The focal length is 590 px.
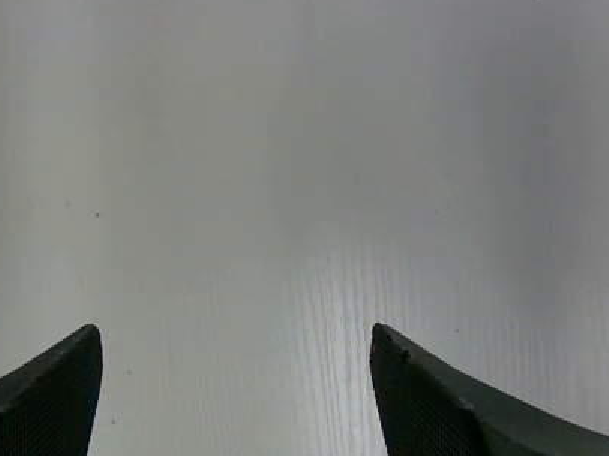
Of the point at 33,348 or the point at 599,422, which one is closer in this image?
the point at 599,422

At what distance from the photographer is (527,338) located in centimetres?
27.2

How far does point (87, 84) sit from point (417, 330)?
0.872ft

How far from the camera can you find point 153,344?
0.358 m

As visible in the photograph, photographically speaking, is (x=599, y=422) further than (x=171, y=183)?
No

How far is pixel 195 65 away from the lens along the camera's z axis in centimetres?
35.1

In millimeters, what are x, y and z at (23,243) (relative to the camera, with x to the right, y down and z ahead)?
(-205, 11, 409)

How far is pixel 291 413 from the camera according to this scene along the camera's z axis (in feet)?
1.043

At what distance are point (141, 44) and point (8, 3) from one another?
0.456 feet

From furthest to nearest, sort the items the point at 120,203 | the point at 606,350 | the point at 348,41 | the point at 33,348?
the point at 33,348
the point at 120,203
the point at 348,41
the point at 606,350

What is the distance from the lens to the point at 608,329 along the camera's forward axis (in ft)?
0.854

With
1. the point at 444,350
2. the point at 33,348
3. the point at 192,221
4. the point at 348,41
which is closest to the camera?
the point at 444,350

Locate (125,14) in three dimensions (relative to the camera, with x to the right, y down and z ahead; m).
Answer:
(-0.116, -0.138, 0.375)

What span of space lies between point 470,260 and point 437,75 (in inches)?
3.53

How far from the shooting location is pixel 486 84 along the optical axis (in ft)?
0.931

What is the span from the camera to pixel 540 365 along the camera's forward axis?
0.270 metres

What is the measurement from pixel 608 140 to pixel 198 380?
243mm

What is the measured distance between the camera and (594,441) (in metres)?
0.080

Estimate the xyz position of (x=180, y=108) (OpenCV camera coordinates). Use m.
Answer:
(-0.075, -0.072, 0.354)

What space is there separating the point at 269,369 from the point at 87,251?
0.153 metres

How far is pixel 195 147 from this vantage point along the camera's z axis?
1.144 feet

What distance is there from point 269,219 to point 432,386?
0.231 meters

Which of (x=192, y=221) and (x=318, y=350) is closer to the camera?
(x=318, y=350)
